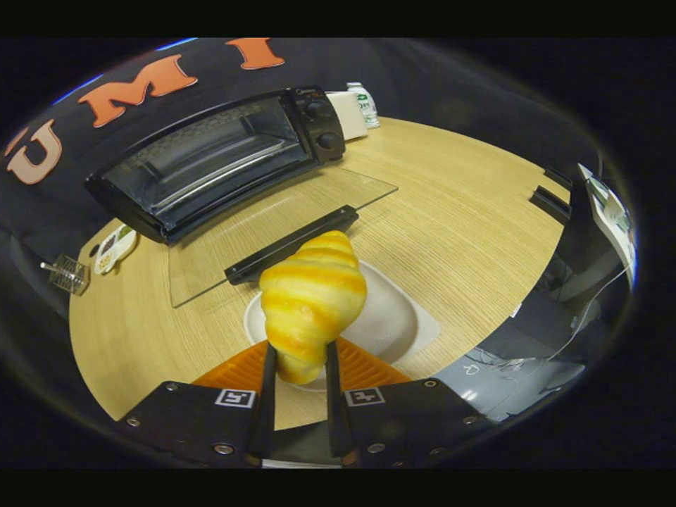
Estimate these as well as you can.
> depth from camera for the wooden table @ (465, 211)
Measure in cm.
about 25.9 cm
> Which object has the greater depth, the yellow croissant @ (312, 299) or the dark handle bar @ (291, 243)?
the dark handle bar
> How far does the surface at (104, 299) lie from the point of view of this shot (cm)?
about 25.6 cm
